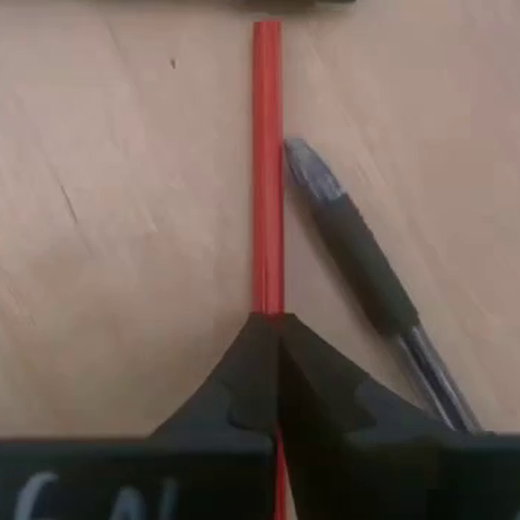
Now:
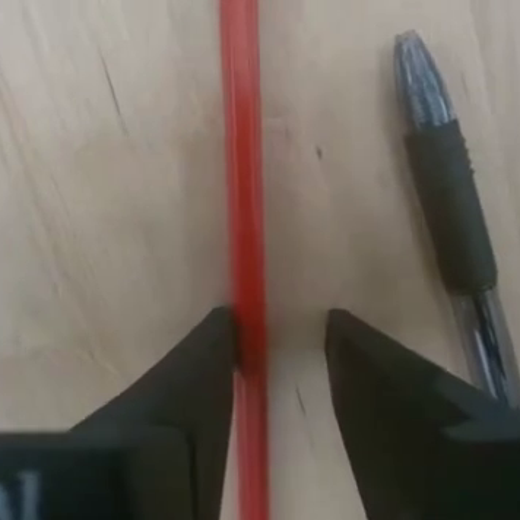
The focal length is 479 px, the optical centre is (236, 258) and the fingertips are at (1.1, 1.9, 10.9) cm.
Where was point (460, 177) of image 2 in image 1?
[360, 234]
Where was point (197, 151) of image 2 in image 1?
[153, 247]
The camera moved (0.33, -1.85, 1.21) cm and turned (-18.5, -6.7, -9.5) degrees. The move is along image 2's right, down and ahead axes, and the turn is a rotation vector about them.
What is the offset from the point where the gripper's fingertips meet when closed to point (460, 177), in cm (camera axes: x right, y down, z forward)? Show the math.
In image 1: (360, 234)
Lens distortion: small
Without the rotation = (360, 234) rotated by (18.5, 6.7, 9.5) degrees = (449, 96)
Disparity in y = 96 - 177 = -81 px
Pixels from centre = 96 - 258 = -162 px
Depth = (focal length · move down - pixels from centre · move ahead) / disparity = (479 · (-1.85) - (-162) · 1.21) / (-81) = (-886.15 - (-196.02)) / (-81) = -690.13 / (-81) = 8.5 cm
Right of the camera = (x - centre x) · depth / focal length = (460 - 236) · 8.5 / 479 = 4.0 cm
Down from the camera = (y - centre y) · depth / focal length = (177 - 258) · 8.5 / 479 = -1.4 cm
Offset = (right, down, depth) - fingertips = (4.0, -1.4, 8.5) - (1.1, 1.9, 10.9) = (2.9, -3.3, -2.4) cm
Between the fingers? no
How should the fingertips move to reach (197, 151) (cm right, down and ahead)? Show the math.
In image 1: (153, 247)
Lens distortion: small
Without the rotation = (153, 247) rotated by (18.5, 6.7, 9.5) degrees = (223, 77)
Disparity in y = 77 - 151 = -74 px
Pixels from centre = 77 - 258 = -181 px
Depth = (focal length · move down - pixels from centre · move ahead) / disparity = (479 · (-1.85) - (-181) · 1.21) / (-74) = (-886.15 - (-219.01)) / (-74) = -667.14 / (-74) = 9.0 cm
Right of the camera = (x - centre x) · depth / focal length = (197 - 236) · 9.0 / 479 = -0.7 cm
Down from the camera = (y - centre y) · depth / focal length = (151 - 258) · 9.0 / 479 = -2.0 cm
Offset = (right, down, depth) - fingertips = (-0.7, -2.0, 9.0) - (1.1, 1.9, 10.9) = (-1.8, -3.9, -1.9) cm
Between the fingers? no
